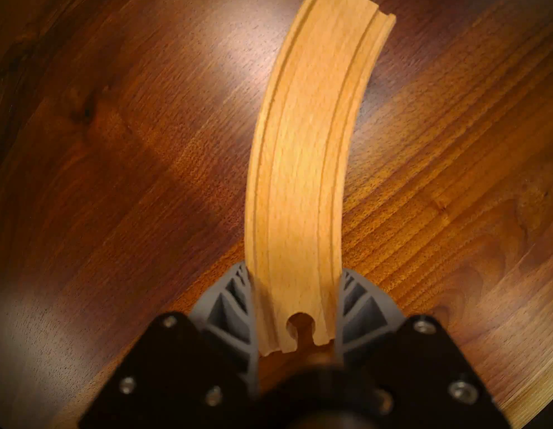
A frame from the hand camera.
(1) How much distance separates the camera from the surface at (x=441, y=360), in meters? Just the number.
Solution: 0.063
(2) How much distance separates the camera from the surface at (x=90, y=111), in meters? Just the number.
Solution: 0.161
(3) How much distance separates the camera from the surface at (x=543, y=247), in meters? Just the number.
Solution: 0.137
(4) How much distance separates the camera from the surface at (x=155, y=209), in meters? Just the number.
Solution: 0.161
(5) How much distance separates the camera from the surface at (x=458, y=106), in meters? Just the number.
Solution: 0.136
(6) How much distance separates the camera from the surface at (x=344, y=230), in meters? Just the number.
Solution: 0.150
